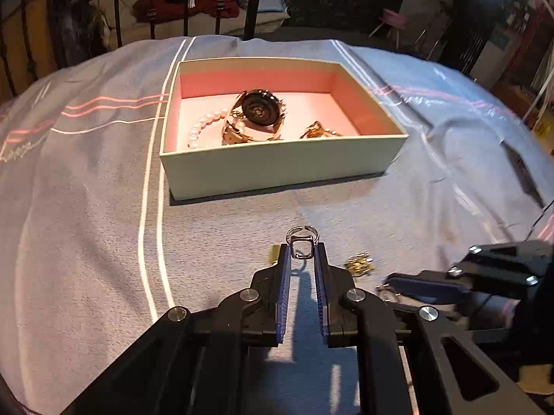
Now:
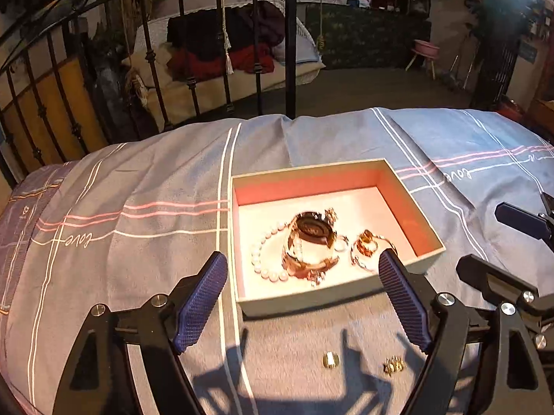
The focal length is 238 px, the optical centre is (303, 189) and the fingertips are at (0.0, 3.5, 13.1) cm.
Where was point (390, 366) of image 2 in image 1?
[356, 265]
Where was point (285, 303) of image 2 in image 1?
[220, 171]
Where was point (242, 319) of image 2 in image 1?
[169, 203]
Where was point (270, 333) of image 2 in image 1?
[200, 217]
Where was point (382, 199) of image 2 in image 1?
[336, 105]
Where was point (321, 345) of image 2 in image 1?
[262, 233]
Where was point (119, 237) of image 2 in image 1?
[55, 135]
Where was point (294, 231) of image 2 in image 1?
[238, 117]
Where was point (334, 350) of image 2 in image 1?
[279, 240]
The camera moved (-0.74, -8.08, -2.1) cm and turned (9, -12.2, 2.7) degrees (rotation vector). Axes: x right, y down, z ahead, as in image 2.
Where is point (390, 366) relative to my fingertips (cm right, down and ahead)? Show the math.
Match in image 1: (356, 265)
Lens distortion: too large to triangulate
Estimated depth ≈ 15.4 cm
Right of the camera ≈ 7.6 cm
Down from the camera ≈ 15.5 cm
Offset = (right, down, depth) - fingertips = (7.6, 15.5, 15.4) - (0.0, 3.5, 13.1) = (7.6, 12.0, 2.3) cm
Between the fingers? no
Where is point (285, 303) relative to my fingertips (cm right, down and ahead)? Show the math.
Match in image 1: (220, 171)
Lens distortion: too large to triangulate
Estimated depth ≈ 18.2 cm
Right of the camera ≈ -1.5 cm
Down from the camera ≈ 9.5 cm
Offset = (right, down, depth) - fingertips = (-1.5, 9.5, 18.2) - (0.0, 3.5, 13.1) = (-1.5, 6.0, 5.1) cm
Between the fingers? no
